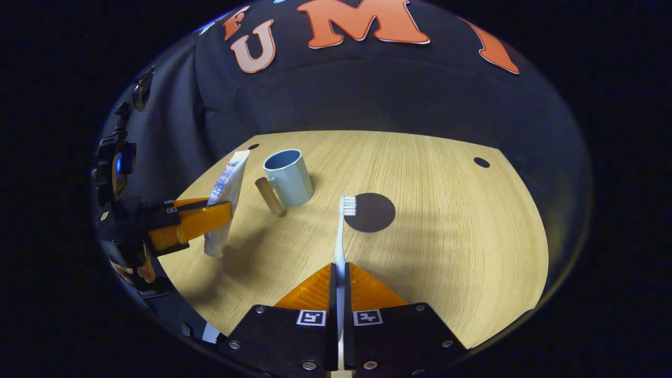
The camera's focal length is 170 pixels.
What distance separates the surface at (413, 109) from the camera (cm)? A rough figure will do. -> 43 cm
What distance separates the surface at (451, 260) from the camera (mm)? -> 184 mm
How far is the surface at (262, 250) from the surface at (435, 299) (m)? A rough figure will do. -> 0.27 m
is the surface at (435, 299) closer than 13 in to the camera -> yes
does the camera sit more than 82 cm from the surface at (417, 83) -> no
